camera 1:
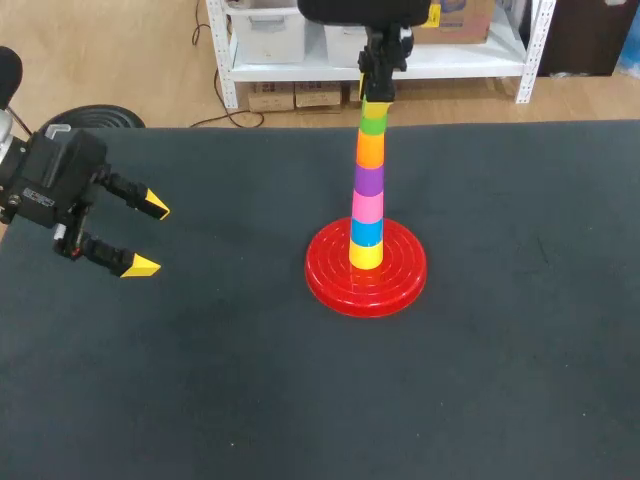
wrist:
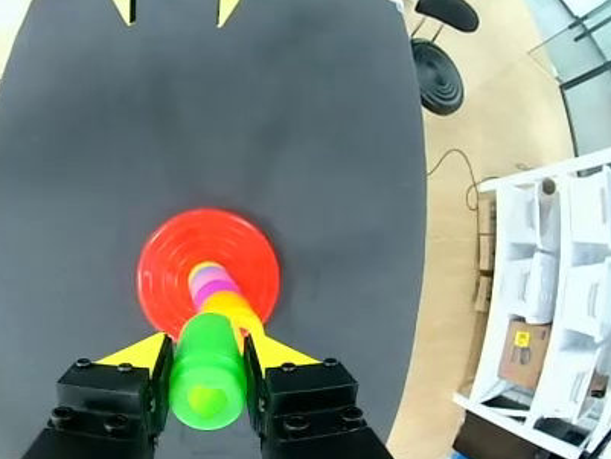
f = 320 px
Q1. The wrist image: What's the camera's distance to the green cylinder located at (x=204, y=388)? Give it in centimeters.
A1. 8.7

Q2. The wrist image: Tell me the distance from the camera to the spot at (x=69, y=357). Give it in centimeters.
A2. 30.9

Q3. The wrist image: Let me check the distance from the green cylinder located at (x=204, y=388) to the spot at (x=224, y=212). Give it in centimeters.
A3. 29.5

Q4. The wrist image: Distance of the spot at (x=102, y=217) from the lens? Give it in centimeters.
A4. 33.5

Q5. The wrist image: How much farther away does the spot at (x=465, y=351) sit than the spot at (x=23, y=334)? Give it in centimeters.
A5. 113.2

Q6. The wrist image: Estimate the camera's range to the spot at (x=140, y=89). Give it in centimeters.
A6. 35.5

